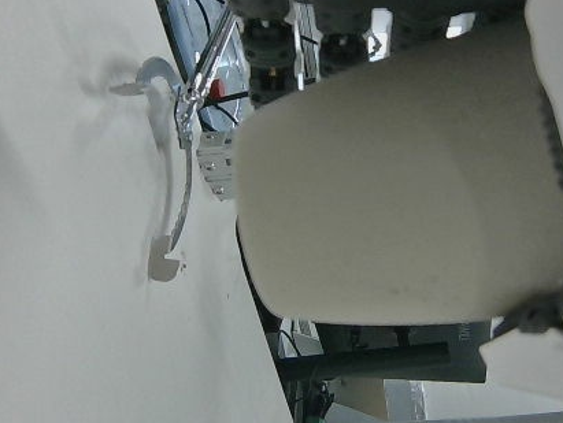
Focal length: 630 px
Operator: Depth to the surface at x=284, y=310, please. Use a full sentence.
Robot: The z-distance from the camera to the surface at x=284, y=310 is 13.5 centimeters.
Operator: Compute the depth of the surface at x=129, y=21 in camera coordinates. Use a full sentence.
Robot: In this image, the depth of the surface at x=129, y=21 is roughly 46.1 centimeters.
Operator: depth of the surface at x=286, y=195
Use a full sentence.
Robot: The surface at x=286, y=195 is at a depth of 12.2 centimeters.
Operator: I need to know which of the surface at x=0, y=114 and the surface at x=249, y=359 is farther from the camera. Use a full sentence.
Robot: In this photo, of the surface at x=0, y=114 and the surface at x=249, y=359, the more distant one is the surface at x=249, y=359.
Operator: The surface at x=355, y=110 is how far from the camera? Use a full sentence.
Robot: The surface at x=355, y=110 lies at roughly 11.7 centimeters from the camera.
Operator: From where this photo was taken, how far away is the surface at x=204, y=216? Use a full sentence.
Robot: Looking through the camera, the surface at x=204, y=216 is about 61.5 centimeters away.
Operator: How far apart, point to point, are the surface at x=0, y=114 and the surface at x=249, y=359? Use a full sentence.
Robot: Going straight from the surface at x=0, y=114 to the surface at x=249, y=359 covers 50.5 centimeters.
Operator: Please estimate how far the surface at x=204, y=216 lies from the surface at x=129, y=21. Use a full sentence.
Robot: A string stretched from the surface at x=204, y=216 to the surface at x=129, y=21 would measure 21.3 centimeters.
